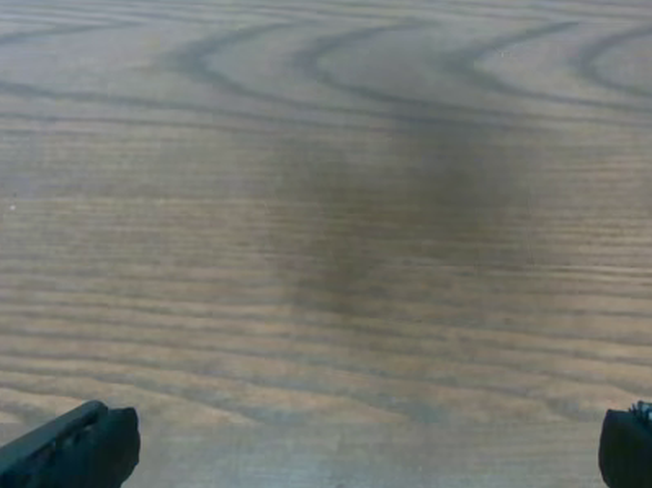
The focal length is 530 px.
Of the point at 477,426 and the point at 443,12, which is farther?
the point at 443,12

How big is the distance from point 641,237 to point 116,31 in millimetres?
401

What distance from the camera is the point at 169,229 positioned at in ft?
1.156

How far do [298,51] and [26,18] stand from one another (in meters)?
0.212

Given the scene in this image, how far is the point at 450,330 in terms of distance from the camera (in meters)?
0.313

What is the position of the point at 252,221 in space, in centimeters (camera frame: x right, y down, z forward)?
(-4.7, -1.5, 34.9)

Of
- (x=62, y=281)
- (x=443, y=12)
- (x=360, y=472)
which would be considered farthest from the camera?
(x=443, y=12)

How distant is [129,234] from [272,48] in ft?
0.553

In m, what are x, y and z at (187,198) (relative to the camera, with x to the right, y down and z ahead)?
(-0.091, -0.030, 0.359)

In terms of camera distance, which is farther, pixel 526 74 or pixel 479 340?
pixel 526 74

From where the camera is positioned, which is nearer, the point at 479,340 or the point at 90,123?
the point at 479,340

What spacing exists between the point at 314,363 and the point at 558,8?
31.9cm

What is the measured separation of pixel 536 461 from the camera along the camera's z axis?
0.283 metres

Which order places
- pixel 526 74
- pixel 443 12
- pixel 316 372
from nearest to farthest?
pixel 316 372
pixel 526 74
pixel 443 12

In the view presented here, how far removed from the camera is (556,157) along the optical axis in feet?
1.138

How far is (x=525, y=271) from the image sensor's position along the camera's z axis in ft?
1.055

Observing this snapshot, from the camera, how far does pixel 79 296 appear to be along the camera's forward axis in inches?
13.46

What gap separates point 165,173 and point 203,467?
188mm

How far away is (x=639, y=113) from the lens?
0.354 m

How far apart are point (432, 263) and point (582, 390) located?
11.5 centimetres

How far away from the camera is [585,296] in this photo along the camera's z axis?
31.3 centimetres

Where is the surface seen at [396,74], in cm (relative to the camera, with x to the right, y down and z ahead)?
(5.1, -12.2, 38.0)

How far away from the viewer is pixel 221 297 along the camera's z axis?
1.093ft
